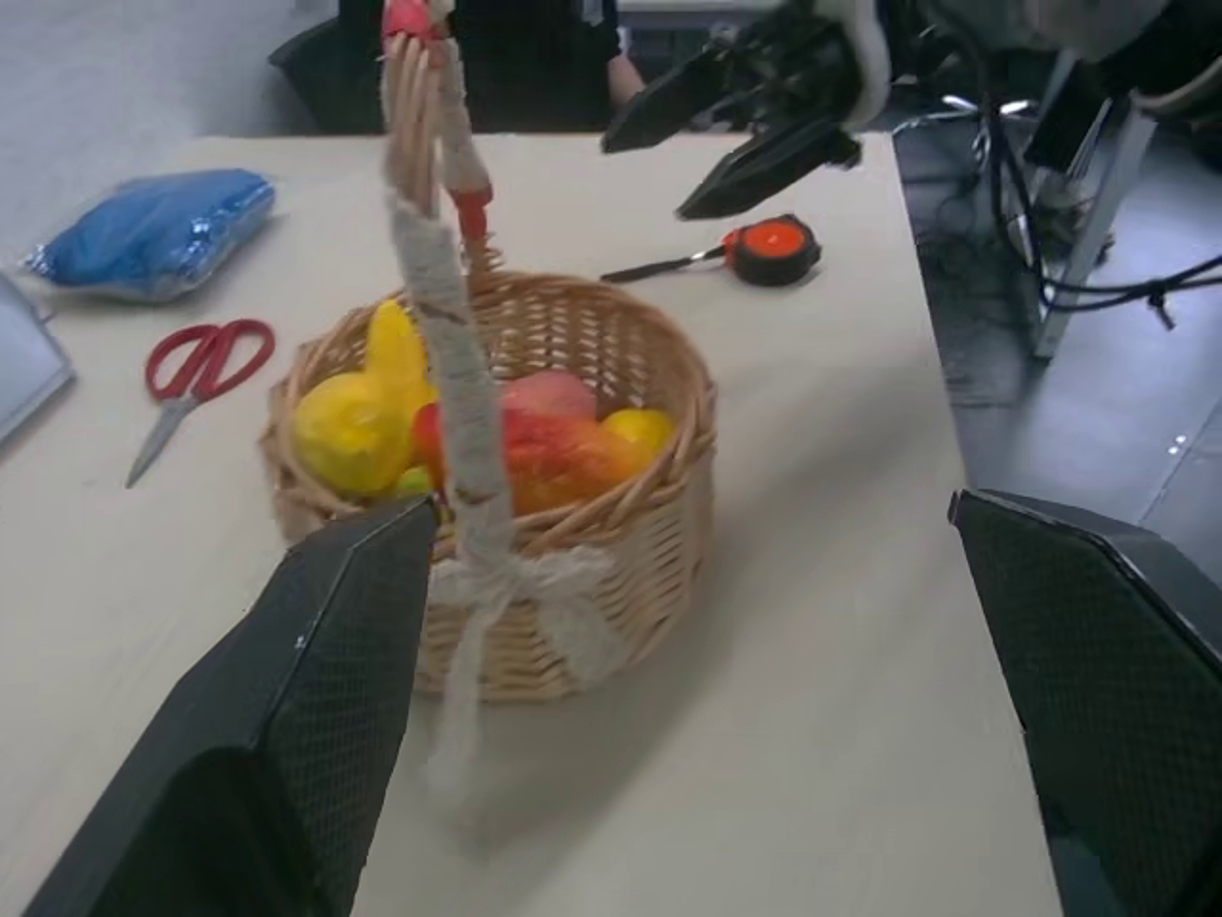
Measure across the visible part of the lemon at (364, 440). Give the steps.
Real size ≈ 5.4 cm
Opposite edges: (303, 396), (404, 469)
Size in pixels = √((404 − 303)² + (469 − 396)²) = 125 px
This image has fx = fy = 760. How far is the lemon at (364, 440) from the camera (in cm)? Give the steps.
Depth = focal length × real size ÷ size in pixels = 760 × 5.4 ÷ 125 = 32.8 cm
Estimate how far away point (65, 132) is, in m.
0.658
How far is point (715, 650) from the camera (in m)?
0.323
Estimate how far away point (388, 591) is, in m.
0.081
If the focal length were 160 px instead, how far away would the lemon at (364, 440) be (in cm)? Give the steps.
Depth = focal length × real size ÷ size in pixels = 160 × 5.4 ÷ 125 = 6.9 cm
